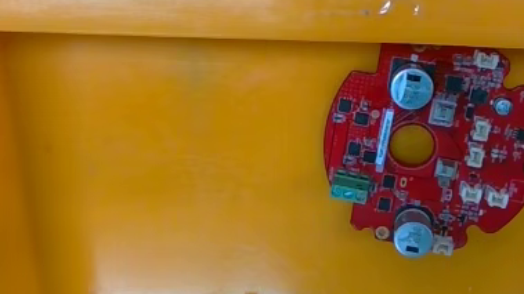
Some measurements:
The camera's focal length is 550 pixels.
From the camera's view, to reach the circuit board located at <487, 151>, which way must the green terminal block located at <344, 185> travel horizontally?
right
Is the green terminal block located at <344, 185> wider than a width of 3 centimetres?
nope
